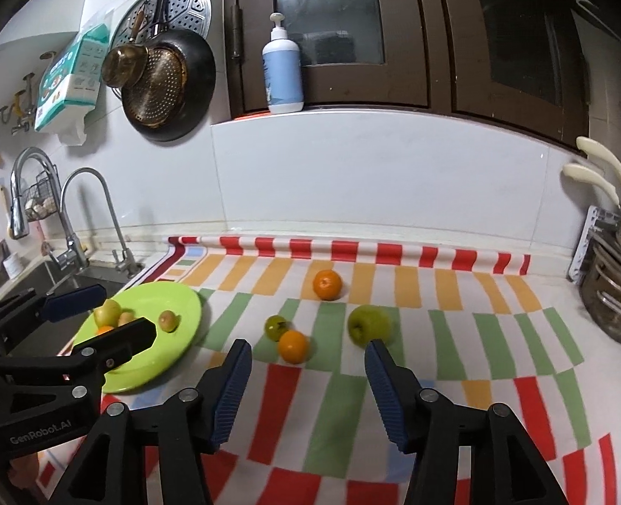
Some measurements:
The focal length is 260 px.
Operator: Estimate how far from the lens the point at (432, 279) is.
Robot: 0.382 m
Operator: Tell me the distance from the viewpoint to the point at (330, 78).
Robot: 0.386 m
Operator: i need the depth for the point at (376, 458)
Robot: 0.160 m
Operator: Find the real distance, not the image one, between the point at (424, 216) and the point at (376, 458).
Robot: 0.356 m
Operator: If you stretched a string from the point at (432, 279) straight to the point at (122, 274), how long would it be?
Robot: 0.637 m
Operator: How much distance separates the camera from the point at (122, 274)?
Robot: 0.488 m
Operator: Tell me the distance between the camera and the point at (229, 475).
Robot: 0.149 m
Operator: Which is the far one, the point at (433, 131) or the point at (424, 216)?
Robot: the point at (424, 216)
